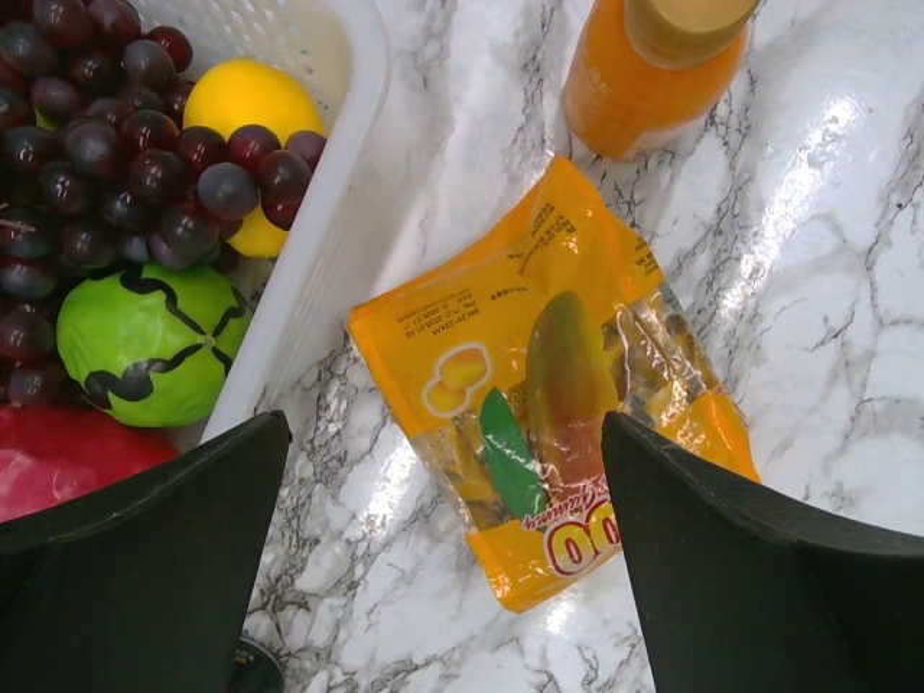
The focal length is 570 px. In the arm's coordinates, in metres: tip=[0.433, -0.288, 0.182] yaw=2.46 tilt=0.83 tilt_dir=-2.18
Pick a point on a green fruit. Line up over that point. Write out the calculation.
Green fruit: at (149, 335)
Where the gripper would land: (467, 389)
Error right in the image ~ -0.129 m
Error up in the image ~ 0.023 m
Image right, in the arm's axes = (cos(yaw), sin(yaw)) = (cos(2.46), sin(2.46)) = (-0.777, 0.630)
Image up, in the arm's axes = (-sin(yaw), cos(yaw)) = (-0.630, -0.777)
Move = error right * image right + error up * image up = -0.129 * (-0.777, 0.630) + 0.023 * (-0.630, -0.777) = (0.086, -0.099) m
New position = tip + move = (0.433, -0.288) + (0.086, -0.099) = (0.519, -0.387) m
Length of the move = sqrt(0.086**2 + (-0.099)**2) = 0.131 m
Lined up to begin with (within 0.02 m)? 0.131 >= 0.02, so no
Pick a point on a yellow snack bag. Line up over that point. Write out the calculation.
Yellow snack bag: at (501, 354)
Where the gripper would land: (467, 389)
Error right in the image ~ 0.014 m
Error up in the image ~ 0.015 m
Image right, in the arm's axes = (cos(yaw), sin(yaw)) = (cos(2.46), sin(2.46)) = (-0.777, 0.630)
Image up, in the arm's axes = (-sin(yaw), cos(yaw)) = (-0.630, -0.777)
Move = error right * image right + error up * image up = 0.014 * (-0.777, 0.630) + 0.015 * (-0.630, -0.777) = (-0.020, -0.003) m
New position = tip + move = (0.433, -0.288) + (-0.020, -0.003) = (0.413, -0.291) m
Length of the move = sqrt((-0.020)**2 + (-0.003)**2) = 0.02022 m
Lined up to begin with (within 0.02 m)? 0.02022 >= 0.02, so no
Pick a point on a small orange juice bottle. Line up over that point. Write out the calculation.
Small orange juice bottle: at (656, 61)
Where the gripper would land: (467, 389)
Error right in the image ~ 0.068 m
Error up in the image ~ 0.117 m
Image right, in the arm's axes = (cos(yaw), sin(yaw)) = (cos(2.46), sin(2.46)) = (-0.777, 0.630)
Image up, in the arm's axes = (-sin(yaw), cos(yaw)) = (-0.630, -0.777)
Move = error right * image right + error up * image up = 0.068 * (-0.777, 0.630) + 0.117 * (-0.630, -0.777) = (-0.127, -0.048) m
New position = tip + move = (0.433, -0.288) + (-0.127, -0.048) = (0.306, -0.336) m
Length of the move = sqrt((-0.127)**2 + (-0.048)**2) = 0.136 m
Lined up to begin with (within 0.02 m)? 0.136 >= 0.02, so no
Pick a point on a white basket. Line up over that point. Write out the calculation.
White basket: at (328, 44)
Where the gripper would land: (467, 389)
Error right in the image ~ -0.052 m
Error up in the image ~ 0.134 m
Image right, in the arm's axes = (cos(yaw), sin(yaw)) = (cos(2.46), sin(2.46)) = (-0.777, 0.630)
Image up, in the arm's axes = (-sin(yaw), cos(yaw)) = (-0.630, -0.777)
Move = error right * image right + error up * image up = -0.052 * (-0.777, 0.630) + 0.134 * (-0.630, -0.777) = (-0.044, -0.137) m
New position = tip + move = (0.433, -0.288) + (-0.044, -0.137) = (0.389, -0.425) m
Length of the move = sqrt((-0.044)**2 + (-0.137)**2) = 0.144 m
Lined up to begin with (within 0.02 m)? 0.144 >= 0.02, so no
